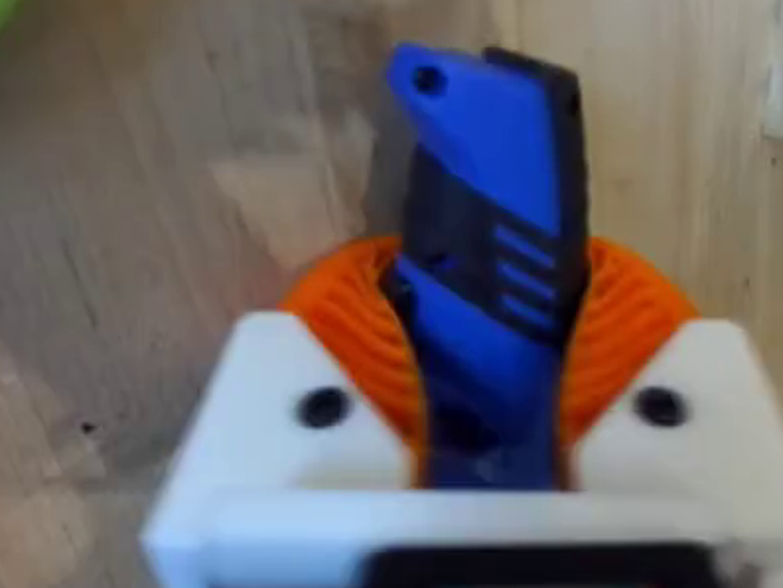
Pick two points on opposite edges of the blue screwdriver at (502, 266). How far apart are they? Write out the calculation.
Actual span ≈ 4.7 cm
Opposite edges: (393, 268), (586, 265)
Span in the image = √((586 − 393)² + (268 − 265)²) = 193 px
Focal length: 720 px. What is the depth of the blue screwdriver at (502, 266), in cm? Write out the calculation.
Distance from the camera = focal length × actual span ÷ span in the image = 720 × 4.7 ÷ 193 = 17.5 cm
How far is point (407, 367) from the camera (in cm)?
15.8
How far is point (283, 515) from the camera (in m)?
0.12
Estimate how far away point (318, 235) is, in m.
0.18
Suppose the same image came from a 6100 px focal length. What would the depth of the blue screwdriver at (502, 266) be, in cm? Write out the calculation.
Distance from the camera = focal length × actual span ÷ span in the image = 6100 × 4.7 ÷ 193 = 148.5 cm
